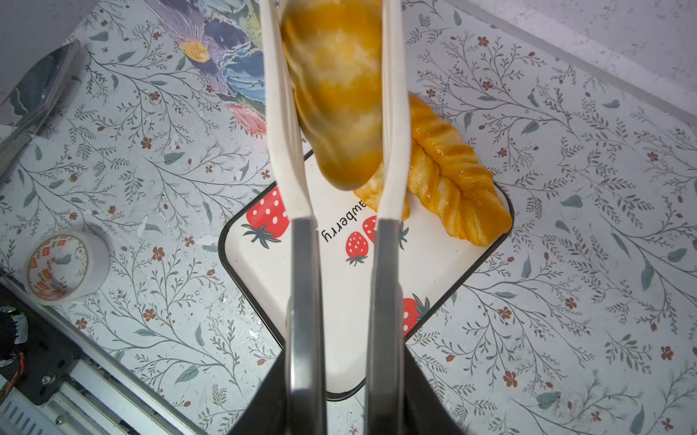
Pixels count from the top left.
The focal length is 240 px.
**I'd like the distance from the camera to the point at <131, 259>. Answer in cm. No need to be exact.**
35 cm

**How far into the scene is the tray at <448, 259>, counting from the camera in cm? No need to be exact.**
34 cm

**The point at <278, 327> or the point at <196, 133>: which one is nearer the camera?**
the point at <278, 327>

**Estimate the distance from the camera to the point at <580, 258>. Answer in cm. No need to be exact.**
34 cm

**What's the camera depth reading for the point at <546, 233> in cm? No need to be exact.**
35 cm

